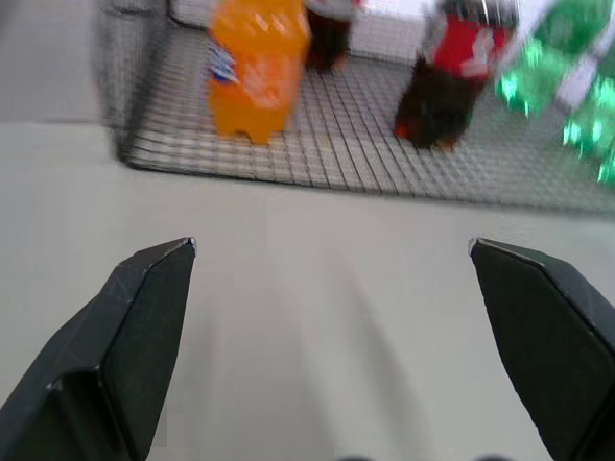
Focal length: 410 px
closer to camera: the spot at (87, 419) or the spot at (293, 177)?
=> the spot at (87, 419)
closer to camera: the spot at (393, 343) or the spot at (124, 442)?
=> the spot at (124, 442)
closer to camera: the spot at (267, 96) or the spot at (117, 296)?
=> the spot at (117, 296)
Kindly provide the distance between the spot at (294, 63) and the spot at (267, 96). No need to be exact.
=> about 3cm
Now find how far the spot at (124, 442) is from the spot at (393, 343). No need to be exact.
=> about 15cm
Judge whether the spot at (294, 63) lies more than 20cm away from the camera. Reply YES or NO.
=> YES
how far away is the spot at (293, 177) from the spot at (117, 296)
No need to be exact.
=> about 22cm
